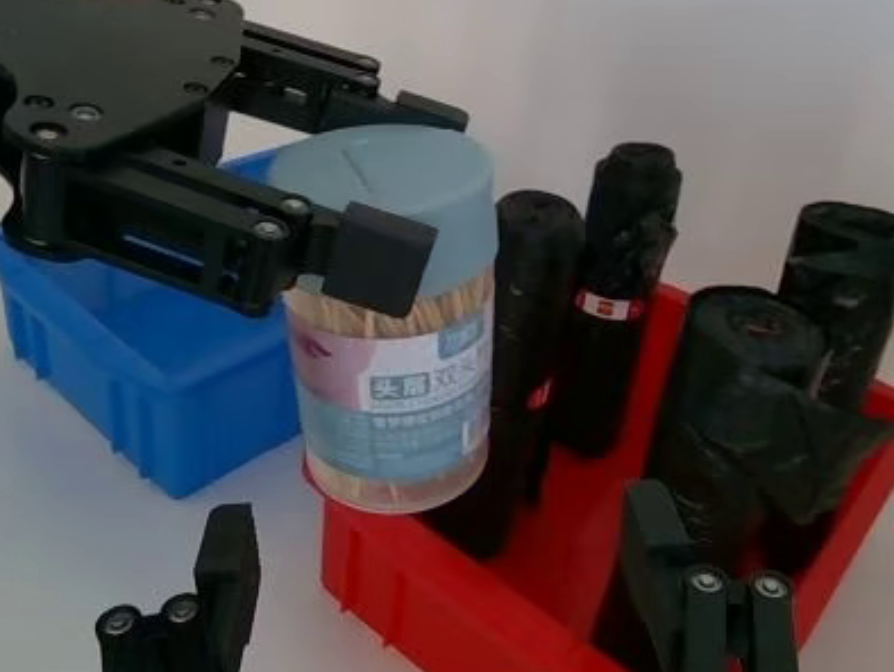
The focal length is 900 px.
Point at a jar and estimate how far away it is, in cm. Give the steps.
Location: (393, 334)
Edge pixels: (292, 332), (492, 307)
Apparent span = √((492 - 292)² + (332 - 307)²) = 202 px
Actual span ≈ 4.4 cm
Distance = focal length × actual span / apparent span = 900 × 4.4 / 202 = 19.6 cm
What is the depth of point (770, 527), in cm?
38.8
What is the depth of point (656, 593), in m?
0.144
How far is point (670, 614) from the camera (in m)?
0.140
